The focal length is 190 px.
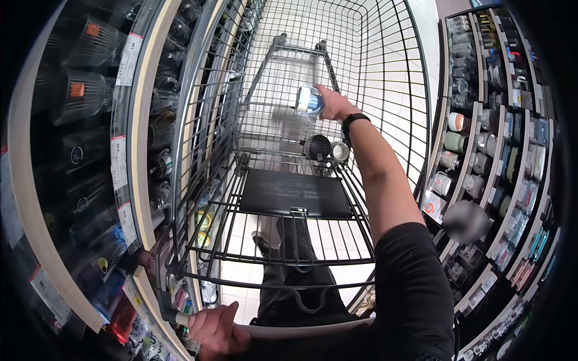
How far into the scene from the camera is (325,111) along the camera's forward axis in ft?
1.587

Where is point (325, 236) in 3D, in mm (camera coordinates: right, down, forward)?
(382, 489, 1515)

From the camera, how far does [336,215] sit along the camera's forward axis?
0.405 metres

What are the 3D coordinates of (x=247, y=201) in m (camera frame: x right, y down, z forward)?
(-0.073, 0.047, 0.406)

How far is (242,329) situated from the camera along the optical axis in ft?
0.746

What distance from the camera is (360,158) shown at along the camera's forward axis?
0.340 metres

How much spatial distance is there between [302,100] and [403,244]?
0.458 m

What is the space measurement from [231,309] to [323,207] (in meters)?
0.291

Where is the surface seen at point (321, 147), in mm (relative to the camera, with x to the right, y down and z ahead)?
(140, -112, 631)

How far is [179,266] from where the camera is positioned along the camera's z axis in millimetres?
247

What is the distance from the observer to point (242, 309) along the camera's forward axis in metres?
1.849

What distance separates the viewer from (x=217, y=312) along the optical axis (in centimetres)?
23.2

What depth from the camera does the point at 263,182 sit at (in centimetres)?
47.1

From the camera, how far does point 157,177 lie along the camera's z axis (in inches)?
17.97
